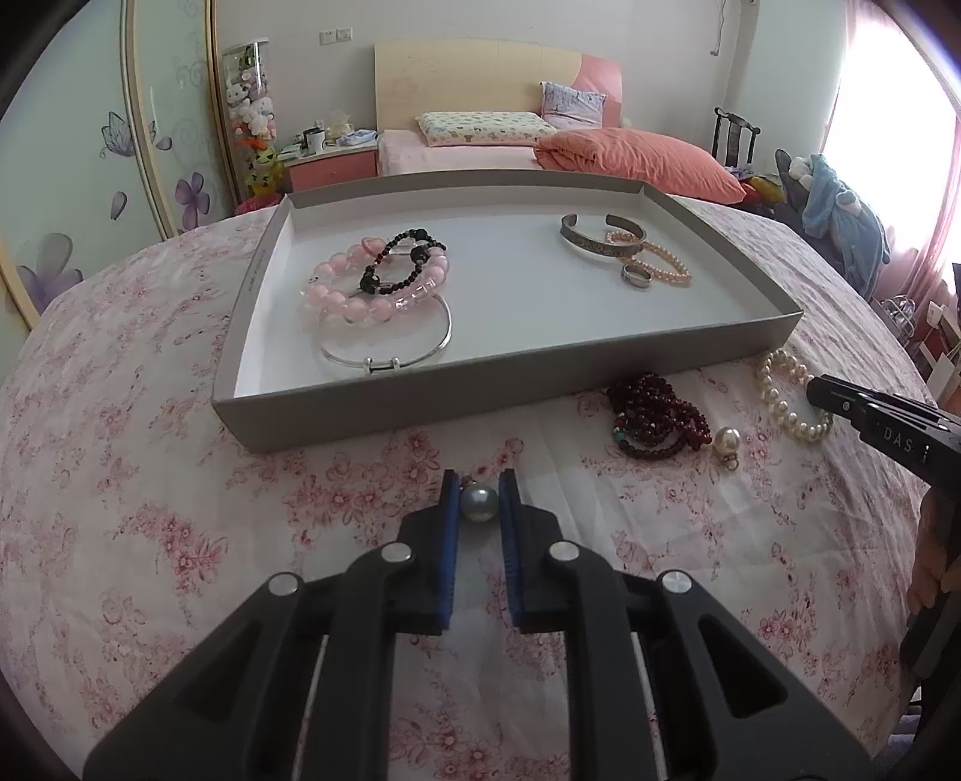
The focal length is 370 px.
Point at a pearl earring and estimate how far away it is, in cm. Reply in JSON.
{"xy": [479, 503], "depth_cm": 11.8}
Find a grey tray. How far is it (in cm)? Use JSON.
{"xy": [385, 415], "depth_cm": 13.0}
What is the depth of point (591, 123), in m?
1.636
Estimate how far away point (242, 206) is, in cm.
139.7
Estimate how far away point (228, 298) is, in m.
0.195
